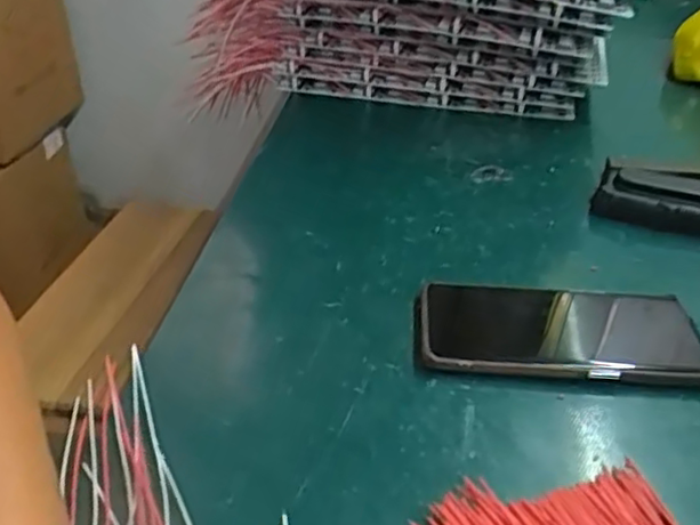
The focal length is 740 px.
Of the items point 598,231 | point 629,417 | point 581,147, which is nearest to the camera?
point 629,417

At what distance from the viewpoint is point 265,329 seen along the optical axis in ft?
1.453

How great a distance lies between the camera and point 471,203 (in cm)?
56.6

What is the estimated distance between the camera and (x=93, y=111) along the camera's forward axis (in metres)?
1.642

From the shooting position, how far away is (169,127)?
5.146 feet

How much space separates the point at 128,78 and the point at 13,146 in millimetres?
273

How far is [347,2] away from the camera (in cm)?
68.1

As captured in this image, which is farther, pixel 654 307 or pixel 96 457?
pixel 654 307

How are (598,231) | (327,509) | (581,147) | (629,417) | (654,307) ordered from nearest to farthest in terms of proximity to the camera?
(327,509)
(629,417)
(654,307)
(598,231)
(581,147)

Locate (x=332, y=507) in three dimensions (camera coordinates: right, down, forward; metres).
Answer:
(-0.008, 0.111, 0.337)

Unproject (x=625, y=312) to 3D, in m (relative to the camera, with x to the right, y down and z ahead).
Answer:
(0.164, 0.030, 0.435)

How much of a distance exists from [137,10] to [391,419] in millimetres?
1228

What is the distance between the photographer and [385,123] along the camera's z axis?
2.269 feet

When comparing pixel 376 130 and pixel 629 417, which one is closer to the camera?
pixel 629 417

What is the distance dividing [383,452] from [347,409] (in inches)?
1.39

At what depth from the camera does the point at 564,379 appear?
40.3cm

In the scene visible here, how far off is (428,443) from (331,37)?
18.23 inches

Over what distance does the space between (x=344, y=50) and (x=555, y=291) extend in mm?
368

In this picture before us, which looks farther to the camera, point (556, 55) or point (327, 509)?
point (556, 55)

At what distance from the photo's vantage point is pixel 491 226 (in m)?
0.535

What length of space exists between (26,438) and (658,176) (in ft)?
1.504

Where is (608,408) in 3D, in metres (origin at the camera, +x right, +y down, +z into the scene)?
(0.139, 0.078, 0.394)

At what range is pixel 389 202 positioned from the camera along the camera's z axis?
0.561 metres
